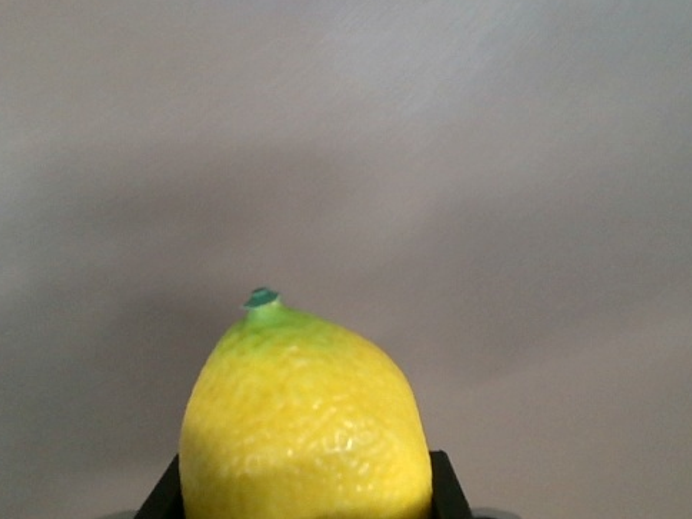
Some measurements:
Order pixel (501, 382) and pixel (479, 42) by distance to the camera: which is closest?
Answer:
pixel (479, 42)
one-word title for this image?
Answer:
Lemon
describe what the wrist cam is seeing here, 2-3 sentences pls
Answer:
A yellow lemon with a green tip sits at the bottom of the frame, with dark gripper parts showing on either side of it. Behind it is a plain, blurry grey-beige surface with soft shadows. Nothing else stands out in view.
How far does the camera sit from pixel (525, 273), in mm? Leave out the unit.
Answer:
255
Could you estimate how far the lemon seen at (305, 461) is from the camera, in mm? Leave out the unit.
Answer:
118
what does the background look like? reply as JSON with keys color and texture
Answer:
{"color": "grey-beige", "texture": "plain and blurry with soft shadows"}
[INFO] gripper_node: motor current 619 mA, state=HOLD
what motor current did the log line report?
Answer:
The log line reported a motor current of 619 mA.
